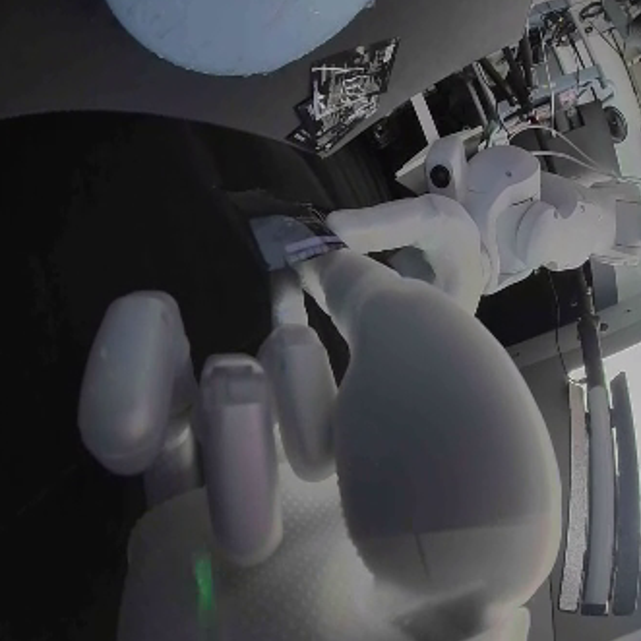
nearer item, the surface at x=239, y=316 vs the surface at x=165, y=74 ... the surface at x=165, y=74
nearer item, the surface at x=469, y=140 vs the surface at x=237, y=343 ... the surface at x=237, y=343
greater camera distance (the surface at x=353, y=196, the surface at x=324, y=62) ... the surface at x=353, y=196
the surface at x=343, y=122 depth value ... 54.8 cm
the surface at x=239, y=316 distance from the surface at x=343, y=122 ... 51.4 cm
